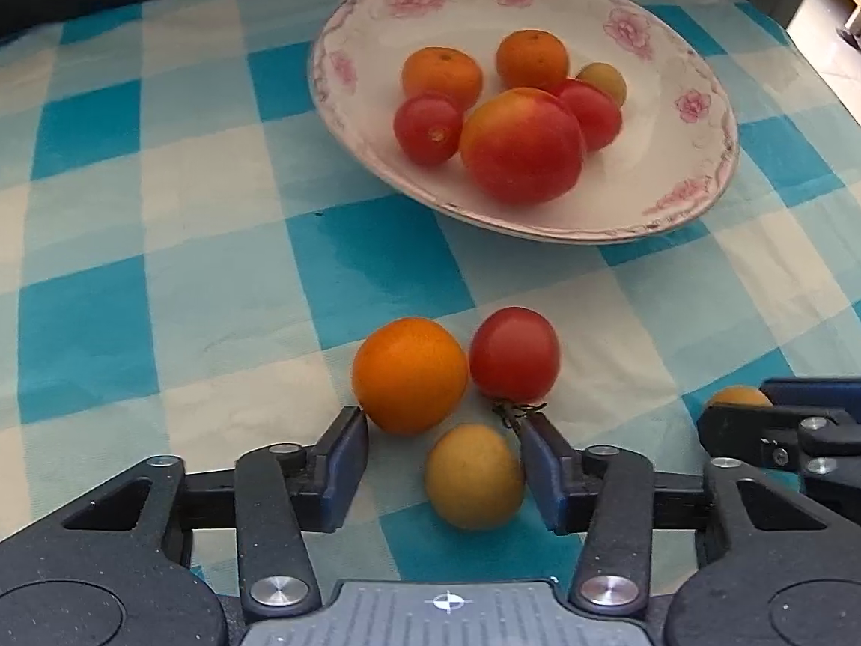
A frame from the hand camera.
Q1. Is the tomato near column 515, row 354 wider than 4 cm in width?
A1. Nope

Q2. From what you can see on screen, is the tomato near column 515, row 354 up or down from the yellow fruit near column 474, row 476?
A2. Up

